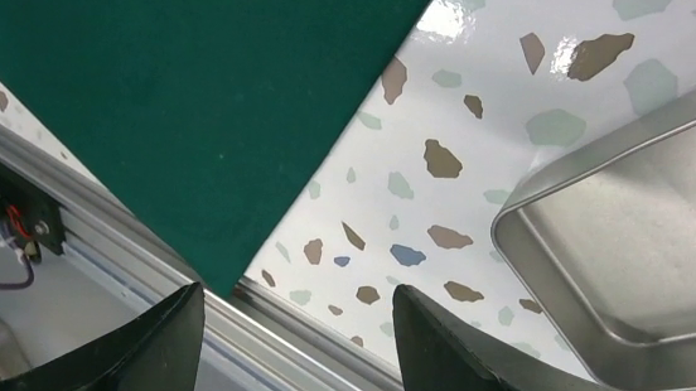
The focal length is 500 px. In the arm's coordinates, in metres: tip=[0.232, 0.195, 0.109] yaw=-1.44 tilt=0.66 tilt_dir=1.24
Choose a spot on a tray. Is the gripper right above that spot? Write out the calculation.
Tray: at (597, 232)
Where the gripper would land: (430, 168)
Gap right in the picture ≈ 0.069 m
Gap up in the picture ≈ -0.007 m
Picture right, in the arm's axes = (cos(yaw), sin(yaw)) = (cos(-1.44), sin(-1.44)) = (0.130, -0.991)
Picture up, in the arm's axes = (-sin(yaw), cos(yaw)) = (0.991, 0.130)
Move = gap right × picture right + gap up × picture up = 0.069 × (0.130, -0.991) + (-0.007) × (0.991, 0.130) = (0.002, -0.069) m
Goal = tip + move = (0.232, 0.195) + (0.002, -0.069) = (0.234, 0.126) m
Distance to move = √(0.002² + (-0.069)²) = 0.069 m
Lined up (within 0.02 m)? 0.069 ≥ 0.02, so no
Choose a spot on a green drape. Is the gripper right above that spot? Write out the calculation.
Green drape: at (201, 59)
Where the gripper would land: (430, 168)
Gap right in the picture ≈ -0.131 m
Gap up in the picture ≈ 0.027 m
Picture right, in the arm's axes = (cos(yaw), sin(yaw)) = (cos(-1.44), sin(-1.44)) = (0.130, -0.991)
Picture up, in the arm's axes = (-sin(yaw), cos(yaw)) = (0.991, 0.130)
Move = gap right × picture right + gap up × picture up = -0.131 × (0.130, -0.991) + 0.027 × (0.991, 0.130) = (0.010, 0.133) m
Goal = tip + move = (0.232, 0.195) + (0.010, 0.133) = (0.242, 0.328) m
Distance to move = √(0.010² + 0.133²) = 0.133 m
Lined up (within 0.02 m)? 0.133 ≥ 0.02, so no
